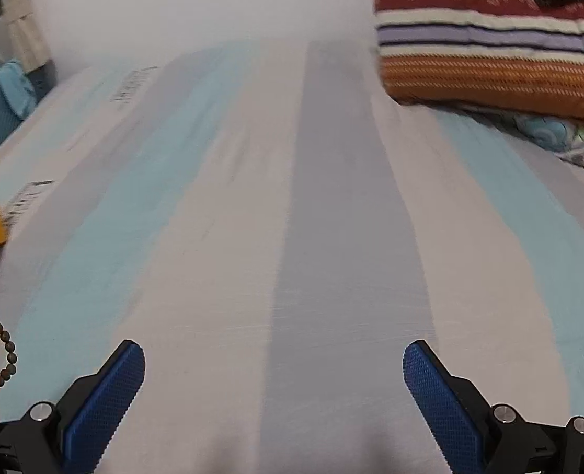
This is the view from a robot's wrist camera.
Seen from the camera, the spot at pixel (78, 179) lies at a depth of 495 mm.
Seen from the camera, the spot at pixel (129, 152) lies at a depth of 544 mm.
Seen from the camera, the spot at pixel (516, 208) lies at a depth of 380 mm.
Seen from the camera, the spot at pixel (353, 286) lies at a depth of 300 mm.
Seen from the camera, the spot at pixel (9, 314) lies at a depth of 277 mm.
Seen from the camera, the spot at pixel (355, 349) lies at a depth of 253 mm.
The distance between the lens and the spot at pixel (411, 187) is 417 mm.
